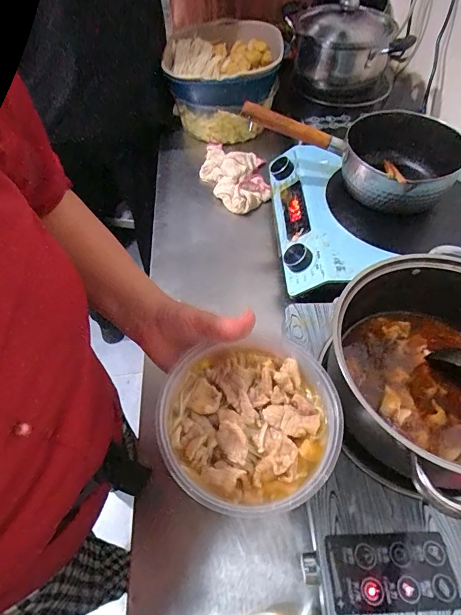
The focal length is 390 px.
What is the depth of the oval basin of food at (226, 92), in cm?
87.0
